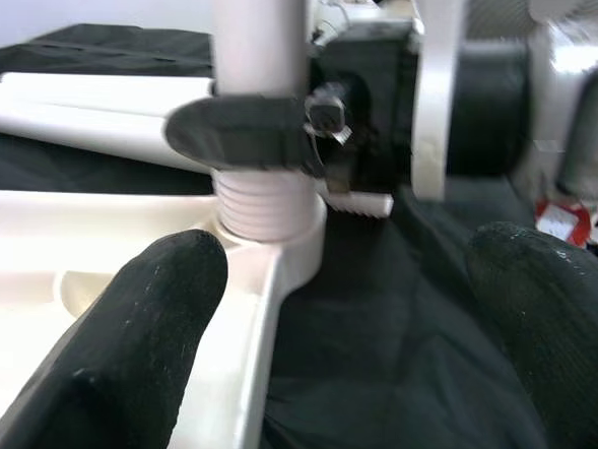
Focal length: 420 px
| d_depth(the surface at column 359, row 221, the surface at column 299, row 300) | 1.7 in |
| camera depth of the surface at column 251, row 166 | 6.0 in |
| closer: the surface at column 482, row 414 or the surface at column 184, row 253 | the surface at column 184, row 253 |
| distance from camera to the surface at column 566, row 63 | 4.2 in |
